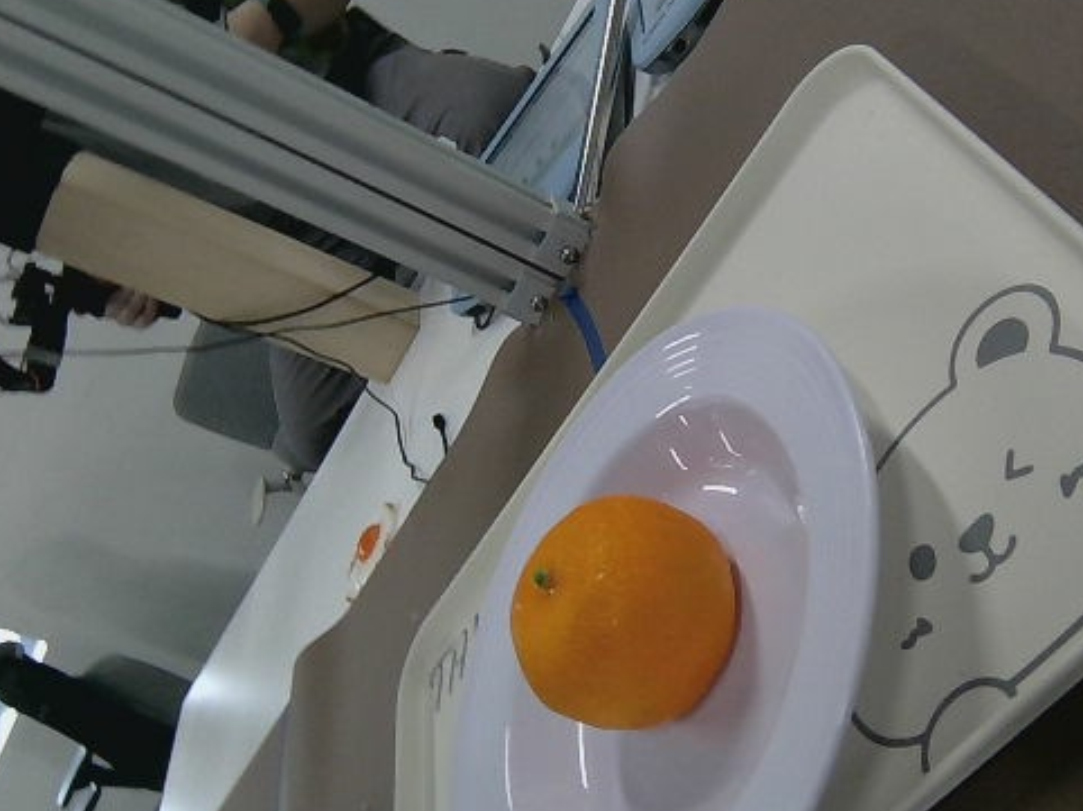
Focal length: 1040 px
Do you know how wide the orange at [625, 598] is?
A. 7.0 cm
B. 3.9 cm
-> A
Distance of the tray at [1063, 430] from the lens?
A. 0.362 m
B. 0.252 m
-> B
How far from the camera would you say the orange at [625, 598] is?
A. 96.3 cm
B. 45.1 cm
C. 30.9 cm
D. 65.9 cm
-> C
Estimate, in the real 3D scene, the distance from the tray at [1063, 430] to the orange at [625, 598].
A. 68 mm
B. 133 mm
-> B
